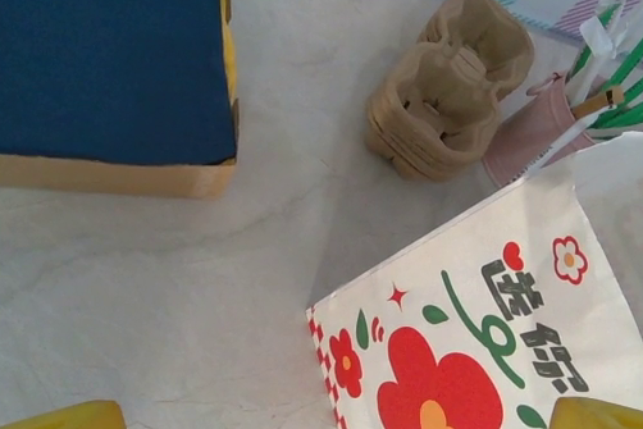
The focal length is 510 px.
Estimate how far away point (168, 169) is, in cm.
33.9
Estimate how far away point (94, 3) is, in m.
0.373
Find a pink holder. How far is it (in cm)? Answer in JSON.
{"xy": [523, 137], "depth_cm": 50.1}
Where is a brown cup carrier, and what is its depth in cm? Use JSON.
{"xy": [474, 30], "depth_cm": 51.8}
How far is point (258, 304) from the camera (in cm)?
38.4
